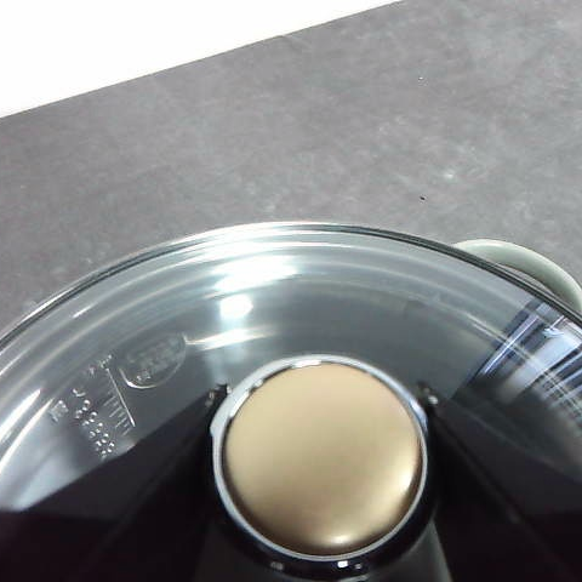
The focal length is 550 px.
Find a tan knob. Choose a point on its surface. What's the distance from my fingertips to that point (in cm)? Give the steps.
Where the fingertips would meet: pixel (320, 402), depth ≈ 13.3 cm
Tan knob: pixel (324, 454), depth ≈ 11.2 cm
Ahead = object depth - fingertip depth = 11.2 - 13.3 = -2.1 cm
Right of the fingertips ≈ 0.1 cm
Down from the fingertips ≈ 0.6 cm
Total distance = √(ahead² + right² + down²) = √((-2.1)² + 0.1² + 0.6²) = 2.2 cm
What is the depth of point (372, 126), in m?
0.502
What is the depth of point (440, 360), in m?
0.210
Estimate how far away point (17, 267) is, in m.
0.388
